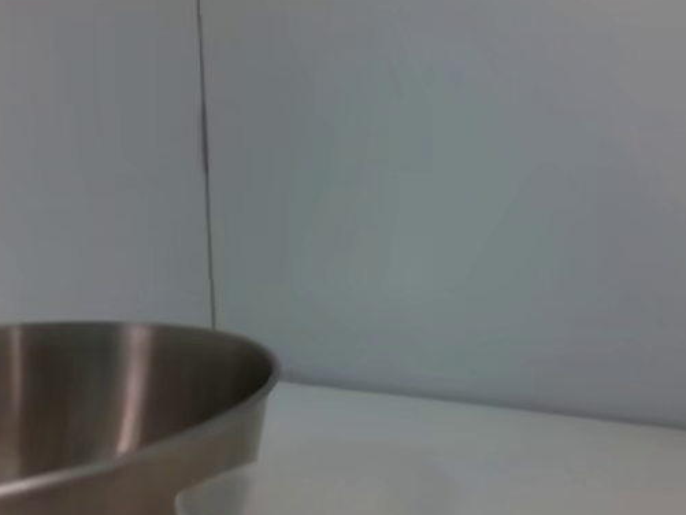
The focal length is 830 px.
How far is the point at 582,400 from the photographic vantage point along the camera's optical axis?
56.0 cm

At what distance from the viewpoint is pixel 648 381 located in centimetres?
53.6

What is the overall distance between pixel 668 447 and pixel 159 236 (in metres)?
0.435

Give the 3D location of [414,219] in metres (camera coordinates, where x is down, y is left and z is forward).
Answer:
(-0.027, -0.052, 0.599)

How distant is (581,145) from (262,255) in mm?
268

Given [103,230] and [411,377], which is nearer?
[411,377]

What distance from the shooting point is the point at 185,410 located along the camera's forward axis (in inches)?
14.98

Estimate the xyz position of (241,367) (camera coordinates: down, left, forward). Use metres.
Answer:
(0.045, 0.042, 0.345)

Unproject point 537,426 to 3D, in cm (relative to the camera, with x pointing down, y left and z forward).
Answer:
(11.3, -13.0, 54.9)

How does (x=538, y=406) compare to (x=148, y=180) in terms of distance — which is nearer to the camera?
(x=538, y=406)

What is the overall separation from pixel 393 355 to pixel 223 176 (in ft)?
0.655

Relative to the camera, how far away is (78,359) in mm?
404

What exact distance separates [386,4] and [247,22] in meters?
0.119

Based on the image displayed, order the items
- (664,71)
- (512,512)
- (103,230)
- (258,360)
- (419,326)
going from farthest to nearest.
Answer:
(103,230), (419,326), (664,71), (512,512), (258,360)

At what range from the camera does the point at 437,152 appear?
0.582 meters

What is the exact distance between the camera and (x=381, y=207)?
2.001 ft

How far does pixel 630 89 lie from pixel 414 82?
148 mm

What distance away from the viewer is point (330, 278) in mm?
642

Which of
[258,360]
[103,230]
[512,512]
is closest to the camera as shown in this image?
[258,360]

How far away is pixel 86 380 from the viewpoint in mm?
404

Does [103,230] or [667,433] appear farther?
[103,230]

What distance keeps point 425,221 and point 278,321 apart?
0.512 ft

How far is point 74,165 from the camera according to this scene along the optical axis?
0.746 meters
